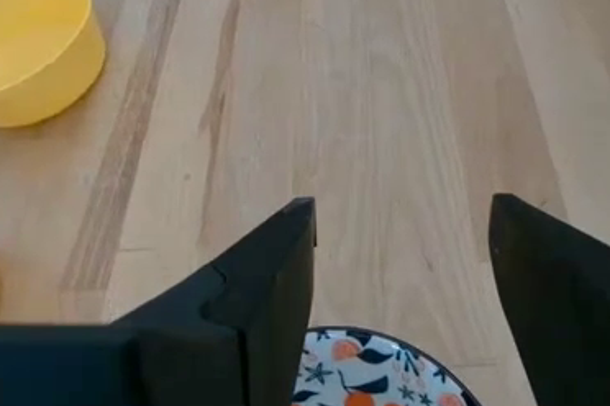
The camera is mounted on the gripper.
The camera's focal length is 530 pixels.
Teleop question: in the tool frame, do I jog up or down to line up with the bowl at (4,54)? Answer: It's down in the gripper's frame.
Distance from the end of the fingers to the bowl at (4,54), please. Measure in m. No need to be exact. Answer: I'd put it at 0.38m.
